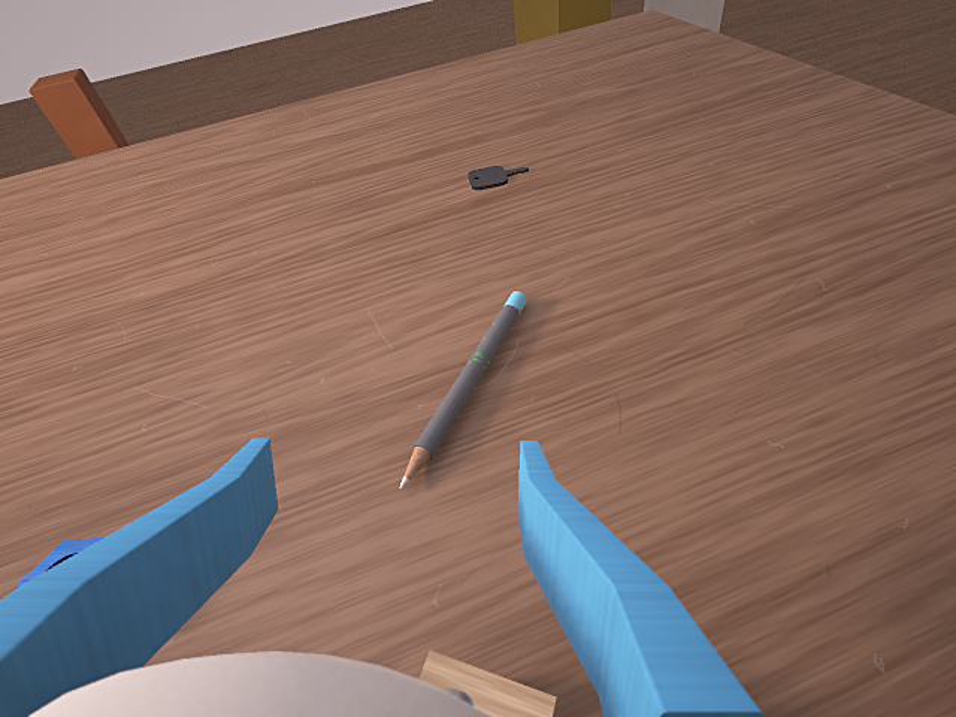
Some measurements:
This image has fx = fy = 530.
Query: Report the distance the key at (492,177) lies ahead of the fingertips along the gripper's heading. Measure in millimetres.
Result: approximately 299 millimetres
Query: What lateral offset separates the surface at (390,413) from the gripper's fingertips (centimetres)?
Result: 2.0 centimetres left
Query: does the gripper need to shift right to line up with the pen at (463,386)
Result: yes
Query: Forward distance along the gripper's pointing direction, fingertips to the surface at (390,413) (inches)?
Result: approximately 4.4 inches
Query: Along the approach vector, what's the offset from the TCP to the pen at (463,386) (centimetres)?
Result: approximately 11.0 centimetres
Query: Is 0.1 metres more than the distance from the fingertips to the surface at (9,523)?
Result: no
